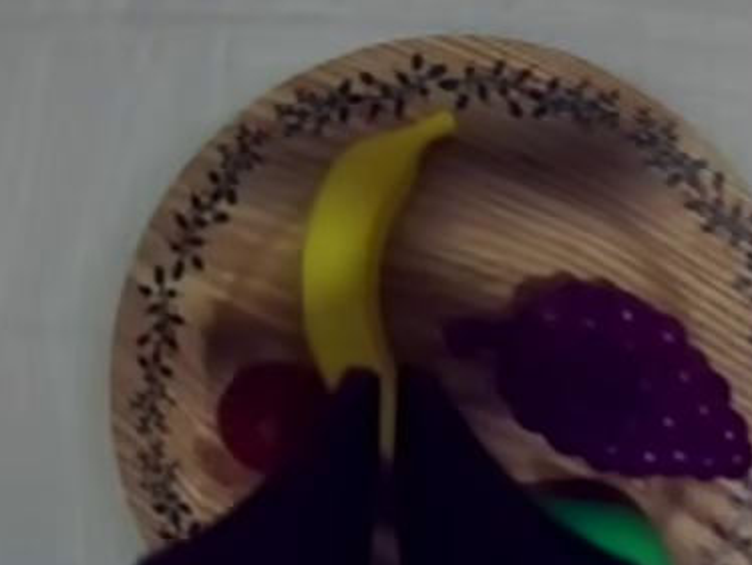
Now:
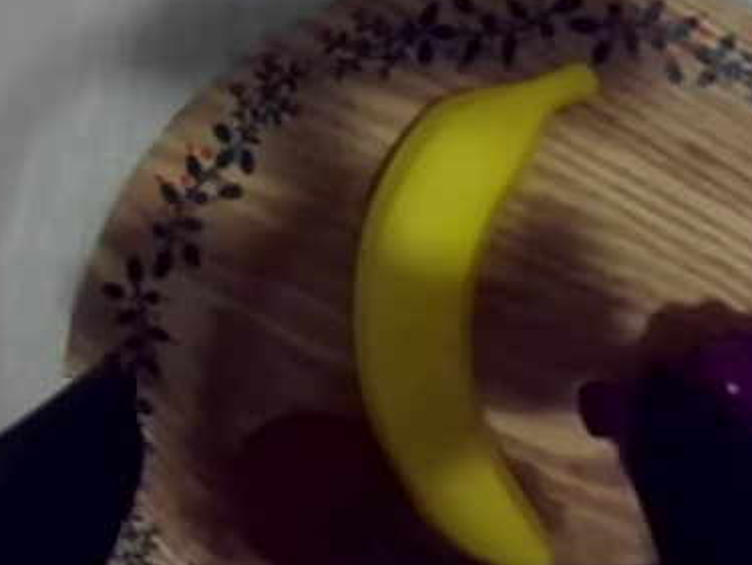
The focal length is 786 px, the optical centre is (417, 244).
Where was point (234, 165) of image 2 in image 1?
[223, 200]
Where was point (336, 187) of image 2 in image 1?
[291, 211]
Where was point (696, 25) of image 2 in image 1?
[529, 74]
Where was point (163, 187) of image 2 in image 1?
[177, 217]
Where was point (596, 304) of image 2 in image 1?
[475, 280]
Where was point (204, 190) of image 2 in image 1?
[204, 217]
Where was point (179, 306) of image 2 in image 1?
[190, 298]
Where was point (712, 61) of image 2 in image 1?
[543, 98]
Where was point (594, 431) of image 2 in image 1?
[457, 355]
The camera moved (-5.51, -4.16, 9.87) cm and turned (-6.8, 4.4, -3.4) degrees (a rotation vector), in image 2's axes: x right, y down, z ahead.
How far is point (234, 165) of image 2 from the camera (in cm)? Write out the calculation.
In image 1: (223, 200)
Lens distortion: small
Without the rotation = (223, 200) rotated by (6.8, -4.4, 3.4) degrees = (160, 90)
Parallax in y = 90 - 165 = -75 px
Pixels from centre = 90 - 244 = -154 px
Depth = (focal length * move down - pixels from centre * move ahead) / parallax = (786 * (-4.16) - (-154) * 9.87) / (-75) = (-3269.76 - (-1519.98)) / (-75) = -1749.78 / (-75) = 23.3 cm
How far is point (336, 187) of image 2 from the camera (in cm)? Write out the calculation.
In image 1: (291, 211)
Lens distortion: small
Without the rotation = (291, 211) rotated by (6.8, -4.4, 3.4) degrees = (231, 106)
Parallax in x = 231 - 336 = -105 px
Pixels from centre = 231 - 417 = -186 px
Depth = (focal length * move right - pixels from centre * move ahead) / parallax = (786 * (-5.51) - (-186) * 9.87) / (-105) = (-4330.86 - (-1835.82)) / (-105) = -2495.04 / (-105) = 23.8 cm
